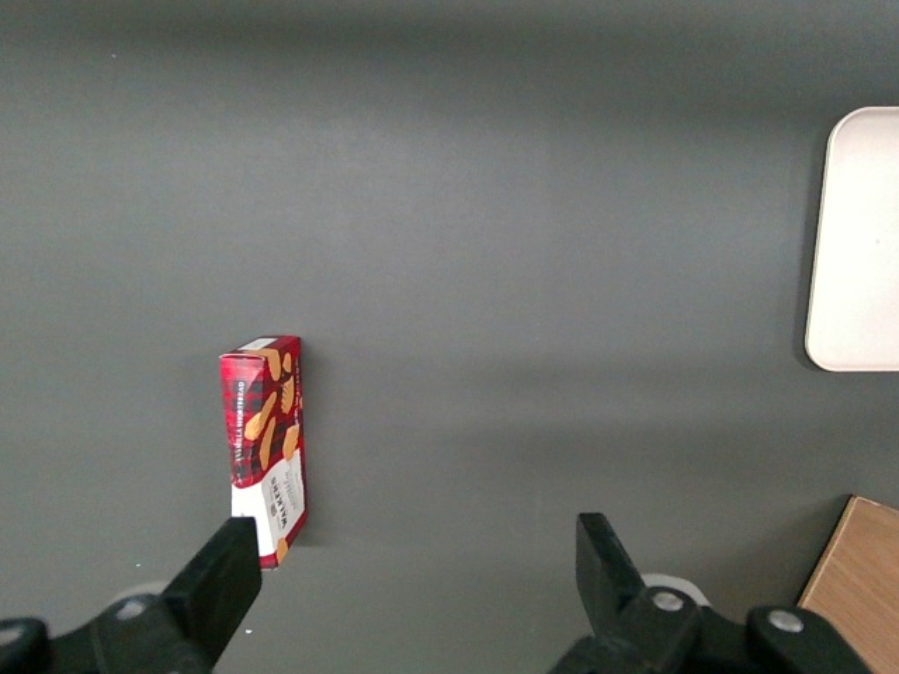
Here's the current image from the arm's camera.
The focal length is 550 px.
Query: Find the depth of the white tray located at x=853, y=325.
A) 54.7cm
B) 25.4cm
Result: A
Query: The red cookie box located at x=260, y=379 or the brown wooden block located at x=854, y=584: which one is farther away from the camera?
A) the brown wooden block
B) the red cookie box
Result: A
